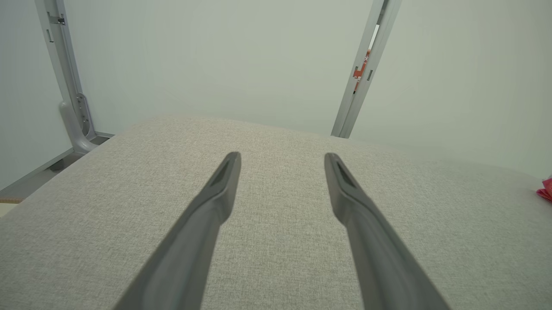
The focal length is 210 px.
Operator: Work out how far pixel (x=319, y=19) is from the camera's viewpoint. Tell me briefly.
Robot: About 63.5 centimeters from the camera.
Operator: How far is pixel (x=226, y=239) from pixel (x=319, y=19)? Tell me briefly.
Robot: Roughly 66.8 centimeters.
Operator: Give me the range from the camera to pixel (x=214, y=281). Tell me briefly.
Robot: Estimated at 18.4 centimeters.
